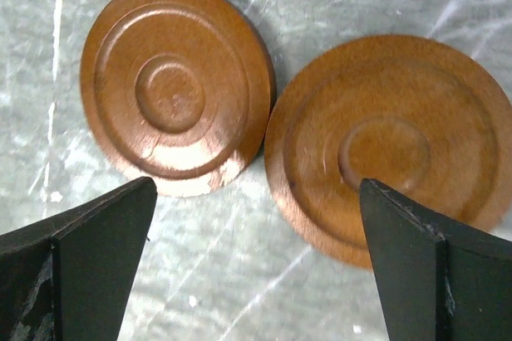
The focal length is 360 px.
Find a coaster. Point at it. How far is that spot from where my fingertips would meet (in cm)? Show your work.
Where the fingertips would meet: at (256, 185), depth ≈ 14.9 cm
Coaster: at (392, 113), depth ≈ 15.8 cm
Forward = object depth - fingertip depth = 15.8 - 14.9 = 0.9 cm
Right of the fingertips ≈ 5.9 cm
Down from the fingertips ≈ -3.1 cm
Distance = √(forward² + right² + down²) = √(0.9² + 5.9² + (-3.1)²) = 6.7 cm
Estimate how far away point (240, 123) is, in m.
0.18
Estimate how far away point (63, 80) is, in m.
0.21
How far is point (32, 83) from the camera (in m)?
0.22
